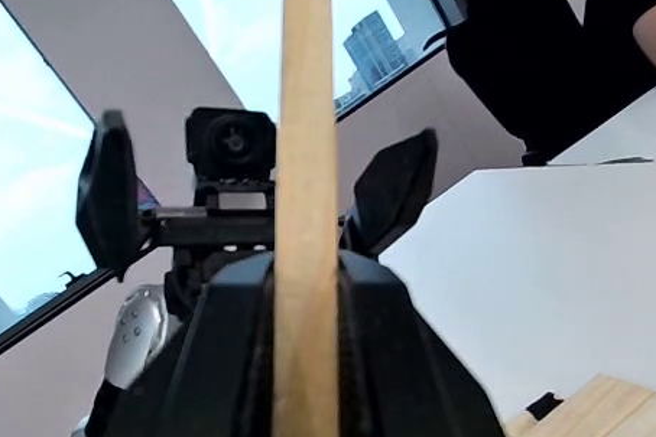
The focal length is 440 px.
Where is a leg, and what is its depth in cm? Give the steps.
Pixel: (307, 103)
Edges: (275, 250), (337, 250)
Size in the image = 337 − 275 = 62 px
Real size ≈ 1.2 cm
Distance from the camera = focal length × real size ÷ size in the image = 440 × 1.2 ÷ 62 = 8.5 cm
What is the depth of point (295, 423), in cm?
7.7
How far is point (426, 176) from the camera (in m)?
0.17
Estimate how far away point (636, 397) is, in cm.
26.4
